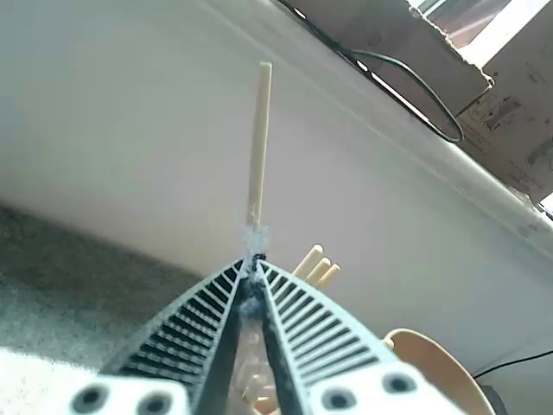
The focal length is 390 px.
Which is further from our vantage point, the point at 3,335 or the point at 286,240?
the point at 286,240

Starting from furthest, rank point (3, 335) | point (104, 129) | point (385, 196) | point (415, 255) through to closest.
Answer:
point (415, 255), point (385, 196), point (104, 129), point (3, 335)

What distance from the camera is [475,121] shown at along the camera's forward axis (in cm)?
41.5

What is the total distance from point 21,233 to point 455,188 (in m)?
0.404

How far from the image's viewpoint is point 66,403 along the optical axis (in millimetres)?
70

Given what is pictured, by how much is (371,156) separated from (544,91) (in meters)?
0.199

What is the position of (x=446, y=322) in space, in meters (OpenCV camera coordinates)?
(0.236, 0.160, 0.545)

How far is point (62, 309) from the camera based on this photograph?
31.5 cm

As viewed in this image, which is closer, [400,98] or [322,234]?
[400,98]

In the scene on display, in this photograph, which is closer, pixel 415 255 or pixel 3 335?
pixel 3 335

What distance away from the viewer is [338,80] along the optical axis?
0.295 meters

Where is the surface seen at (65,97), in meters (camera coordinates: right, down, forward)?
(-0.165, -0.086, 0.306)

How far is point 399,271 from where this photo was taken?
0.472 meters

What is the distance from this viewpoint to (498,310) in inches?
21.43

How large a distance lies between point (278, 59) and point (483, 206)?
0.845 feet

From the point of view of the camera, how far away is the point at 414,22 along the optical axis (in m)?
0.276

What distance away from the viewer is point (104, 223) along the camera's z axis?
38.0 cm

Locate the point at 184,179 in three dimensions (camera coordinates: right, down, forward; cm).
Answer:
(-8.5, -2.6, 36.2)

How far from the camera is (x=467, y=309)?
0.535 meters

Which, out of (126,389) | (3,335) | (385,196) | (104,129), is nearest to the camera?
(126,389)

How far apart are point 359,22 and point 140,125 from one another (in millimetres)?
190

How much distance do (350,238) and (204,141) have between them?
7.63 inches

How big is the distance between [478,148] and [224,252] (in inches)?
11.86
